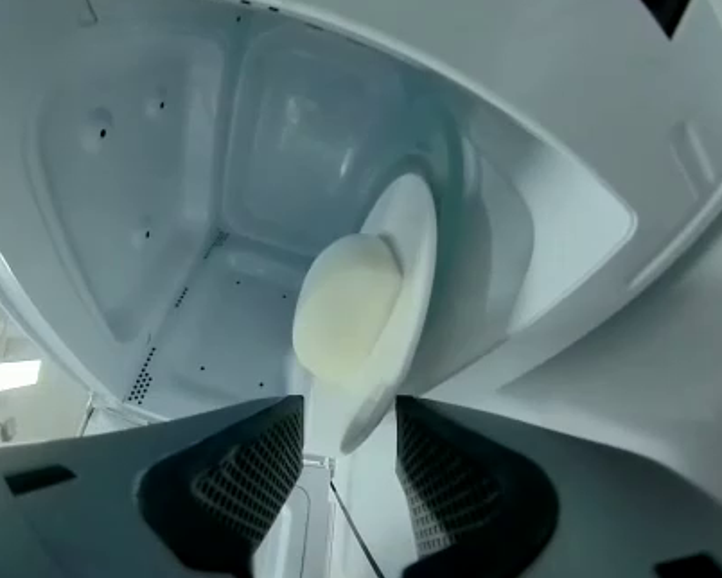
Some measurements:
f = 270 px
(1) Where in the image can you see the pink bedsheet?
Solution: No pink bedsheet in view, so I can't say.
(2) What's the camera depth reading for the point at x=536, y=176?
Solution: 7.6 cm
